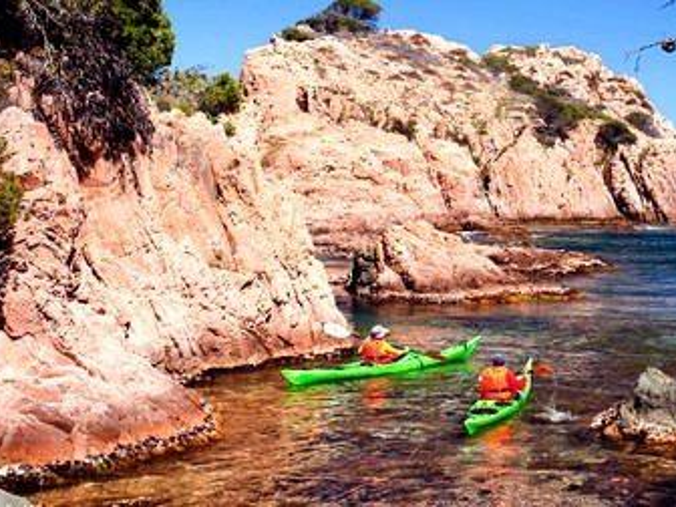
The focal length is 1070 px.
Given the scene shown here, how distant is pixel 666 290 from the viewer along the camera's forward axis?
141ft

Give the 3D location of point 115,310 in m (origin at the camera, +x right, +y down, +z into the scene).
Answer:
(-3.94, 1.03, 19.84)

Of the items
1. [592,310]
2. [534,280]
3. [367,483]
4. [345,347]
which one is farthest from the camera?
[534,280]

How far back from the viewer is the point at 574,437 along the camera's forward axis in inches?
694

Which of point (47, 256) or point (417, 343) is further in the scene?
point (417, 343)

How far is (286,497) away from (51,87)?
36.4ft

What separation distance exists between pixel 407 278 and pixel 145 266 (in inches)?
756

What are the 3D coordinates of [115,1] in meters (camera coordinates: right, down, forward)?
(-6.04, -6.95, 30.43)

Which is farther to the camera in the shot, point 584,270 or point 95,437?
point 584,270

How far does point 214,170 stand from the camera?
2551cm

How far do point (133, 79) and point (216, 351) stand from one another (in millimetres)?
5998

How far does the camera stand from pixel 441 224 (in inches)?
3054

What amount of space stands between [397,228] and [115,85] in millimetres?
20282

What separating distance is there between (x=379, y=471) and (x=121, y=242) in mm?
8055

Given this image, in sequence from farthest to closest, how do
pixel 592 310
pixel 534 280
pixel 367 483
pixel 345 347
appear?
pixel 534 280 → pixel 592 310 → pixel 345 347 → pixel 367 483

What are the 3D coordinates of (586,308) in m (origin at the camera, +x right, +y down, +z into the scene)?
(8.82, 1.98, 37.20)

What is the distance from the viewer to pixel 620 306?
37.6 meters

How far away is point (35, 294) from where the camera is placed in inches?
641

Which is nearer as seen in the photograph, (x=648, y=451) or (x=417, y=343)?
(x=648, y=451)

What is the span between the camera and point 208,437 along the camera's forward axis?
17.4 meters

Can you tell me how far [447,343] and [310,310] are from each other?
4802 millimetres

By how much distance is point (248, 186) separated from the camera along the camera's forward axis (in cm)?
2584

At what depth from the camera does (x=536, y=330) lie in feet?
105
